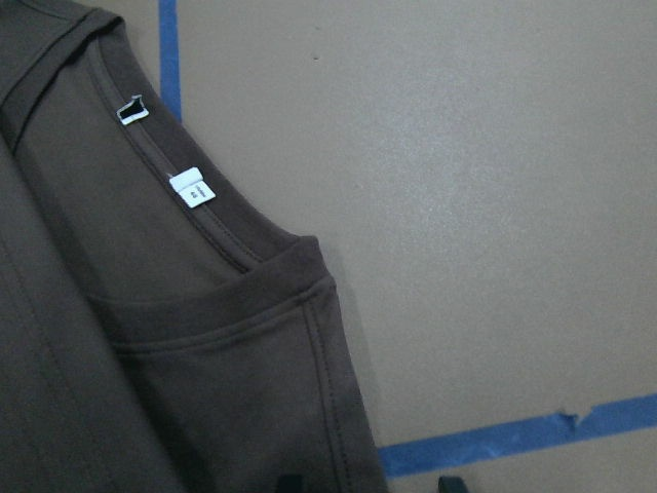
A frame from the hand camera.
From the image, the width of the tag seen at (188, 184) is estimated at 1 cm.
